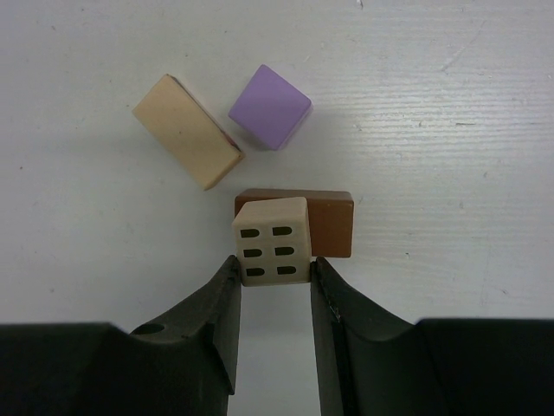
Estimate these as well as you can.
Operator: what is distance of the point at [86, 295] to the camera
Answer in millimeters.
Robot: 229 mm
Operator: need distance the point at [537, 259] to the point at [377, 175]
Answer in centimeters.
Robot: 10.0 cm
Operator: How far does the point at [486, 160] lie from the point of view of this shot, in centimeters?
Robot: 18.0 cm
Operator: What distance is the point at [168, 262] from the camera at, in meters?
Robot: 0.216 m
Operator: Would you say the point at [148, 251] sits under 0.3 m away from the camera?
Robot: yes
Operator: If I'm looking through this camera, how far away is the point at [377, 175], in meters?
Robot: 0.189 m
